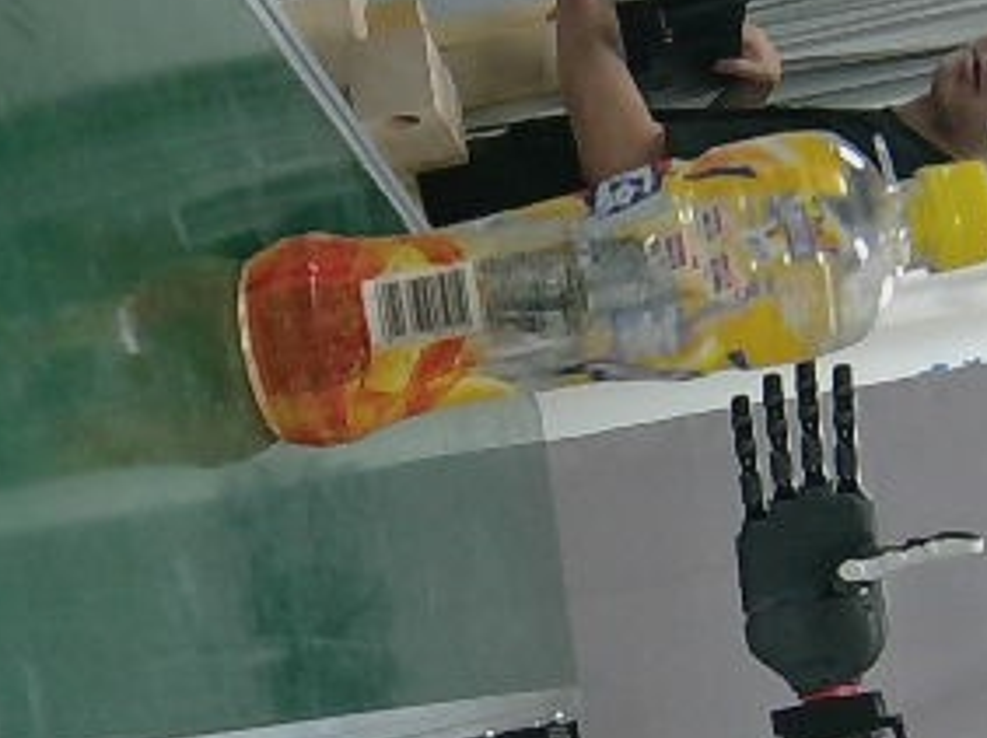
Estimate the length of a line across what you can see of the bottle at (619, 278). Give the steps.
Real span ≈ 6.0 cm
Endpoints: (601, 187), (639, 375)
Span in pixels = sqrt((639 - 601)^2 + (375 - 187)^2) = 192 px
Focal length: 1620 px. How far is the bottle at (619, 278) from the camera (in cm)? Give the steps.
Depth = focal length * real span / span in pixels = 1620 * 6.0 / 192 = 50.6 cm
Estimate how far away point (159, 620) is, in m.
0.371
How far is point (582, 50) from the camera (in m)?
1.983
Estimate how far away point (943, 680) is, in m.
1.601
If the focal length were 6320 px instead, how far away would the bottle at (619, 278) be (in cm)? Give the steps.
Depth = focal length * real span / span in pixels = 6320 * 6.0 / 192 = 197.5 cm
